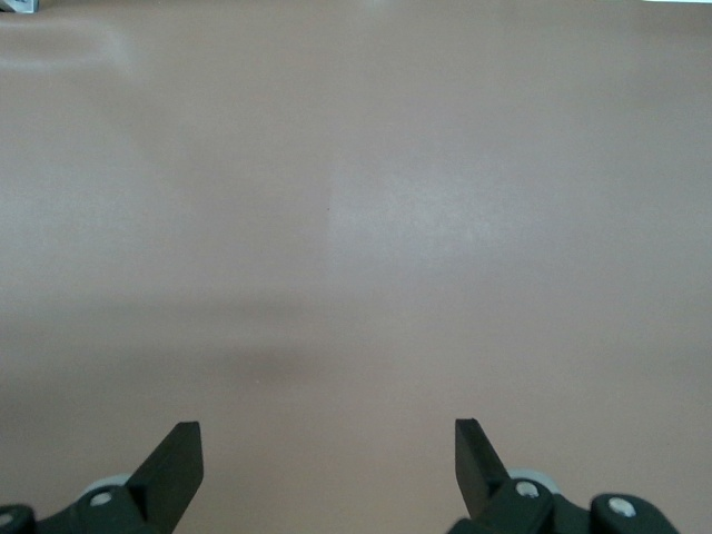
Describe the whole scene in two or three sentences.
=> A smooth, slightly shiny beige-grey surface fills nearly all of the view, with soft reflections and faint shadows across it. Two black gripper fingers reach in from the bottom left and bottom right, with nothing held between them. Small parts of pale objects show at the top corners.
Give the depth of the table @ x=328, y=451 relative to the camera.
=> 0.62 metres
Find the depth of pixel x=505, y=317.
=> 0.62 metres
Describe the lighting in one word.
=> Soft
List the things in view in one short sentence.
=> Two black gripper fingers with silver screws, a plain beige-grey surface, and bits of pale objects cut off at the top corners.
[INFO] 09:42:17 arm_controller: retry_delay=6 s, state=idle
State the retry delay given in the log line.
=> 6 s
